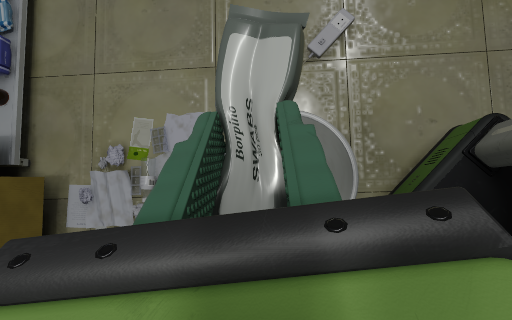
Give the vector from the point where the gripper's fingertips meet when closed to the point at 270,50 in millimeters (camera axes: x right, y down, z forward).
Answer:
(12, -46, 9)

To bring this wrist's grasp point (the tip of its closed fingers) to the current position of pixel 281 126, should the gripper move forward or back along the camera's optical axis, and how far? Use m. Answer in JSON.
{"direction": "back", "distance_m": 0.038}

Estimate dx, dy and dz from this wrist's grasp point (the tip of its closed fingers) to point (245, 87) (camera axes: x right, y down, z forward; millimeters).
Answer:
(-3, -23, 6)

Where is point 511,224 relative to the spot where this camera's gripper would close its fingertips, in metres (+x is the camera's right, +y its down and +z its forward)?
(0.687, 0.191, 0.693)

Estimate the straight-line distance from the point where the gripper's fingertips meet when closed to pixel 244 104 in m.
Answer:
0.014

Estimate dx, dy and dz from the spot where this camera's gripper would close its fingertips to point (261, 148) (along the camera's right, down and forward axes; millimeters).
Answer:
(6, 12, -1)

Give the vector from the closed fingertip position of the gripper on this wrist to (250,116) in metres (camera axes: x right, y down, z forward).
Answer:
(0.000, -0.006, 0.004)

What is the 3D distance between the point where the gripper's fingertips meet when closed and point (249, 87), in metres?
0.024

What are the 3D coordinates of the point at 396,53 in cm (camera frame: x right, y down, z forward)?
(52.3, -39.7, 122.2)

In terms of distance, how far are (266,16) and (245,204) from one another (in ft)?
0.400

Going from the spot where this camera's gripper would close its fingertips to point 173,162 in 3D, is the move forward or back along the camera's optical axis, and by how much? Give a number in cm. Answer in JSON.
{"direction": "back", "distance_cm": 5.4}

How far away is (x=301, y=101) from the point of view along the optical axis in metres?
1.238

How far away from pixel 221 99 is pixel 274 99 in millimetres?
30

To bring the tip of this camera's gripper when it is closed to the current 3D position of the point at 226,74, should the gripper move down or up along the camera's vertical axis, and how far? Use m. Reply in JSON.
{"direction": "up", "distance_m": 0.031}

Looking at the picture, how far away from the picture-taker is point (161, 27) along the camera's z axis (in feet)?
4.335

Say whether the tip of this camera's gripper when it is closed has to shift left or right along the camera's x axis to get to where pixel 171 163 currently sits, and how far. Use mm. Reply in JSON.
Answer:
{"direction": "left", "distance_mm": 30}

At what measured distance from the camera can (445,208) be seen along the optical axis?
6.8cm

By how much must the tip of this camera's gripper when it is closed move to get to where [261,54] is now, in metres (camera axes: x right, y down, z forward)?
(0.007, -0.044, 0.012)

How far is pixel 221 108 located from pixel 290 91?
0.132ft

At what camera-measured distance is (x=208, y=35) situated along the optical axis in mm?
1299
